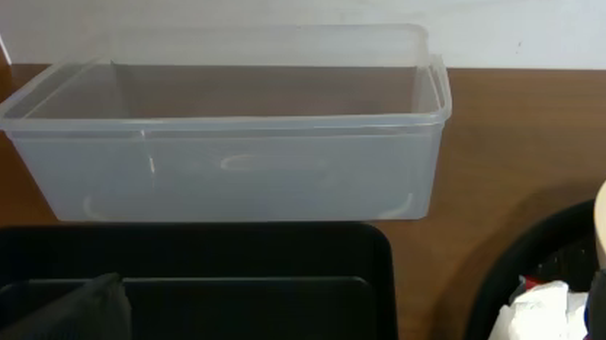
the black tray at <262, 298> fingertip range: 223 millimeters
